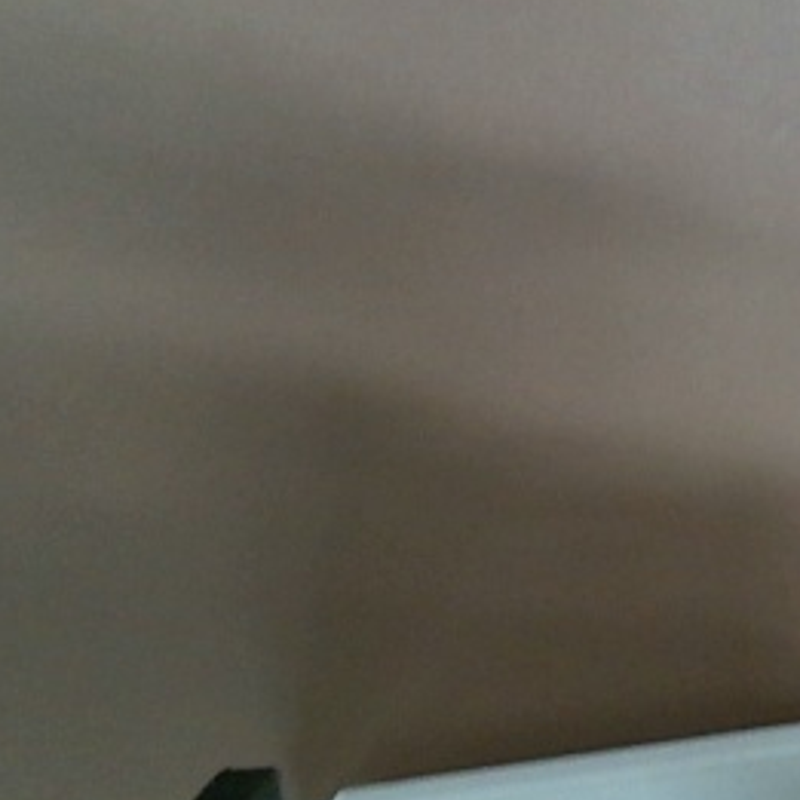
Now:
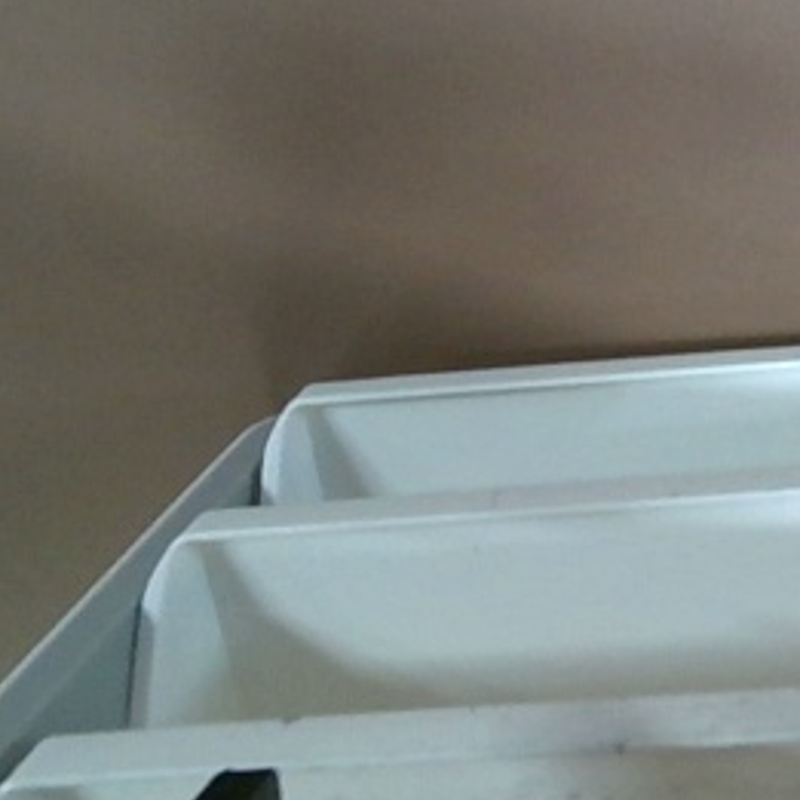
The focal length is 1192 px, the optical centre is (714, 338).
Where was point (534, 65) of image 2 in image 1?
[544, 502]
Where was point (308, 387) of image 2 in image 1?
[338, 795]
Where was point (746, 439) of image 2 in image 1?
out of view
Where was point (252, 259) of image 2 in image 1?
[285, 679]
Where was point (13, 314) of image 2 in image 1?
[54, 743]
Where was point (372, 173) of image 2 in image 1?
[397, 599]
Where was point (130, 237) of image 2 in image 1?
[170, 668]
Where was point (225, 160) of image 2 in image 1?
[261, 597]
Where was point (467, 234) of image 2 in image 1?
[485, 646]
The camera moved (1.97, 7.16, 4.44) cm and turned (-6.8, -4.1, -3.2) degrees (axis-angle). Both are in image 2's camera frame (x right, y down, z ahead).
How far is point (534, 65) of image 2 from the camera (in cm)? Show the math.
In image 1: (544, 502)
Lens distortion: small
Corrected for the turn = (544, 502) rotated by (6.8, 4.1, 3.2) degrees = (627, 352)
Shift in y = 352 − 65 = 287 px
Pixels from centre = 352 − 338 = 14 px
Depth = (focal length × move down − pixels from centre × move ahead) / shift = (1192 × 7.16 − 14 × 4.44) / 287 = (8534.72 − 62.16) / 287 = 8472.56 / 287 = 29.5 cm
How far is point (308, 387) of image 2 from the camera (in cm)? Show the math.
In image 1: (338, 795)
Lens distortion: small
Corrected for the turn = (338, 795) rotated by (6.8, 4.1, 3.2) degrees = (422, 614)
Shift in y = 614 − 387 = 227 px
Pixels from centre = 614 − 338 = 276 px
Depth = (focal length × move down − pixels from centre × move ahead) / shift = (1192 × 7.16 − 276 × 4.44) / 227 = (8534.72 − 1225.44) / 227 = 7309.28 / 227 = 32.2 cm
